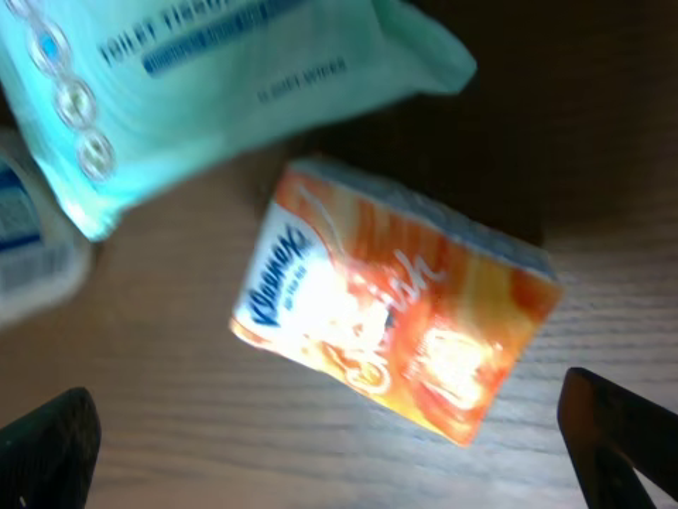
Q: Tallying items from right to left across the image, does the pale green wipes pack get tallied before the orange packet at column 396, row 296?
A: No
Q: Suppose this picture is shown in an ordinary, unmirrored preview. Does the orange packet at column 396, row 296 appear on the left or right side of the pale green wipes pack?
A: Right
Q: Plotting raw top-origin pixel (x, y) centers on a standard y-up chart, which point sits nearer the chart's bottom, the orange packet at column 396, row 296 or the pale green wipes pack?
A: The pale green wipes pack
